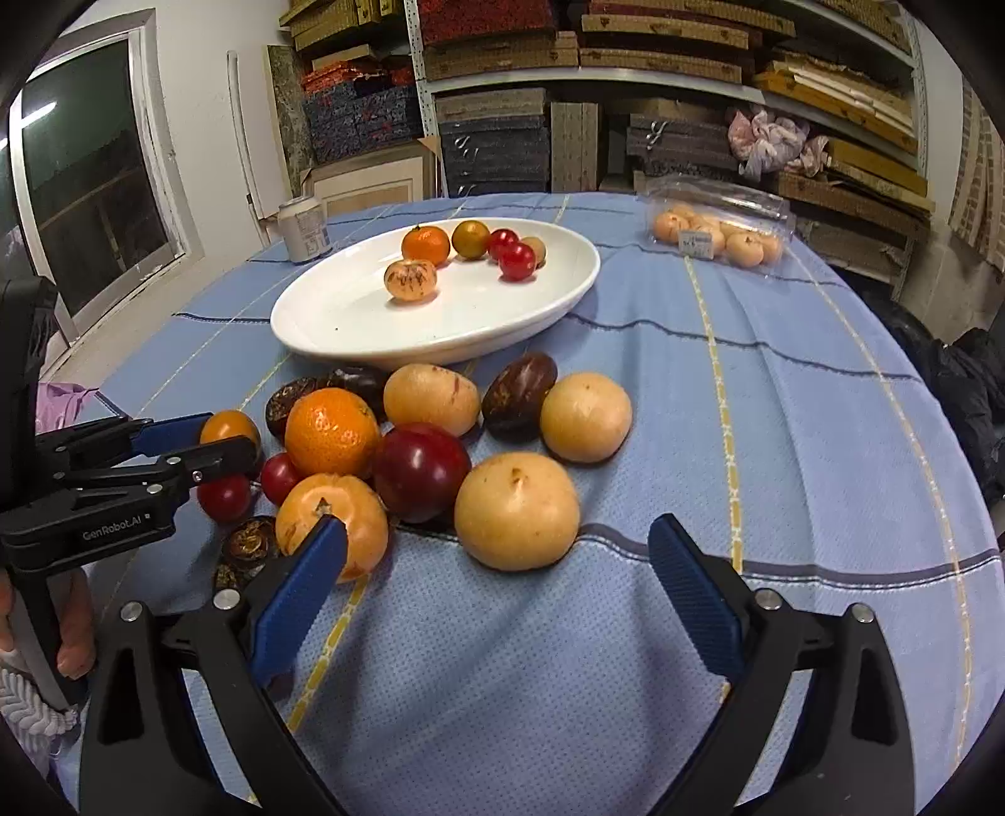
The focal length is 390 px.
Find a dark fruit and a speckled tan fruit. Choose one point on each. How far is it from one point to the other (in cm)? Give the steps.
Dark fruit: pixel (420, 466), depth ≈ 14.2 cm
Speckled tan fruit: pixel (518, 503), depth ≈ 12.4 cm
Gap across the image ≈ 3.7 cm
Depth gap = 14.2 - 12.4 = 1.8 cm
Distance = √(gap across the image² + depth gap²) = √(3.7² + 1.8²) = 4.1 cm
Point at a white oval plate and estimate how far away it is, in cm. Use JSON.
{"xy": [336, 310], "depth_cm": 30.0}
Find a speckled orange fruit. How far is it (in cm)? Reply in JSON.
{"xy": [333, 434], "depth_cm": 15.1}
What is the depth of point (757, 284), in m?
0.30
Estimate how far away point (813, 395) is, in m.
0.18
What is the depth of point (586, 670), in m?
0.11
